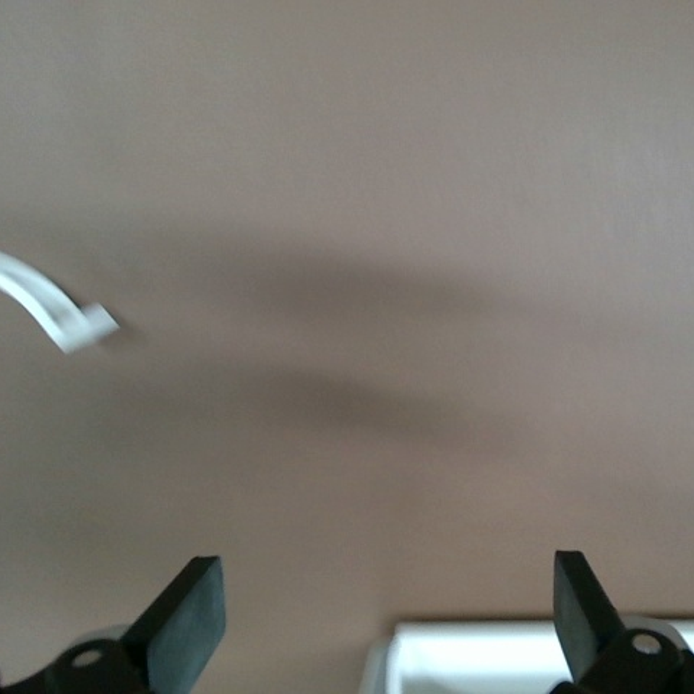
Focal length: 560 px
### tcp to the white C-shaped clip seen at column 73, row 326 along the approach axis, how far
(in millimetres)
approximately 183 mm

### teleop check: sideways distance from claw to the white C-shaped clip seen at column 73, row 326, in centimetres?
left 20.7 cm

